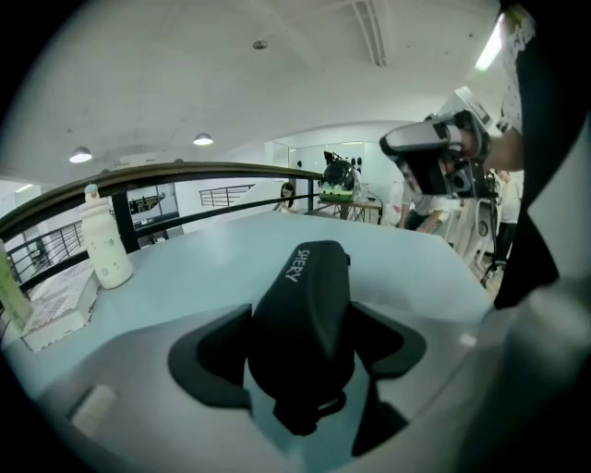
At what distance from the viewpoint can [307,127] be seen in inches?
106.04

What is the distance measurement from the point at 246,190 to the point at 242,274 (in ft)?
16.94

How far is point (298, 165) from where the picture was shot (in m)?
5.16

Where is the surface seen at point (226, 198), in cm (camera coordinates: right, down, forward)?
(-316.2, -159.6, 551.5)

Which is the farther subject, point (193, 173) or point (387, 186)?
point (387, 186)

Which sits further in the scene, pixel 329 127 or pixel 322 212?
pixel 329 127

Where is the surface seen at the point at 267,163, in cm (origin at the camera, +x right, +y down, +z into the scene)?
(-101.9, -226.2, 402.6)

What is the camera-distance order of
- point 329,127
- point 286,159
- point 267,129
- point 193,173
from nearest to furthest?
point 193,173 → point 329,127 → point 267,129 → point 286,159

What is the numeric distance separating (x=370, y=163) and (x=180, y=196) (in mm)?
8704

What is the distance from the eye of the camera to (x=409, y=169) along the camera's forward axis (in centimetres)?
14.8

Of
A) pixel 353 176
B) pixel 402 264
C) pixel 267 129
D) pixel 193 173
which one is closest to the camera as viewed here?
pixel 402 264

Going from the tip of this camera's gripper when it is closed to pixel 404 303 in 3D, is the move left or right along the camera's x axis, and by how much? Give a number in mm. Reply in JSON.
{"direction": "right", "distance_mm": 142}

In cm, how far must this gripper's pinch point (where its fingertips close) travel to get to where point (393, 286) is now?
17.2

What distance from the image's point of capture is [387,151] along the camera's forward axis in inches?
5.38

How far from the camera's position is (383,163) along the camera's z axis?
380.2 centimetres

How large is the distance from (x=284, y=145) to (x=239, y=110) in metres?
2.00

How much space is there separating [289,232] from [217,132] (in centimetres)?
580.6

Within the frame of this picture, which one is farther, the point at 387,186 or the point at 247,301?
the point at 387,186

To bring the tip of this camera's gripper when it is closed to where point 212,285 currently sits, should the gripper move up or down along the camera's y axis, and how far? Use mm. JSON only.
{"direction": "down", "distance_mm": 31}

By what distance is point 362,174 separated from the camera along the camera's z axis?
13.934 ft

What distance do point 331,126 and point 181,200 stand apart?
768.8cm

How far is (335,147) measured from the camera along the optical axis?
4.26m

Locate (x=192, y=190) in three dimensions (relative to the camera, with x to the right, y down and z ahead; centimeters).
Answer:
(-568.4, -234.8, 612.9)

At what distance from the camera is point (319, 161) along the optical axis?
4723mm

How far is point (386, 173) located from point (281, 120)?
3.52m

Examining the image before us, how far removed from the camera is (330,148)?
14.287 feet

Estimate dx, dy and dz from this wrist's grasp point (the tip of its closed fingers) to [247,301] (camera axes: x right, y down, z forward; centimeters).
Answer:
(-8.0, 3.9, 6.6)
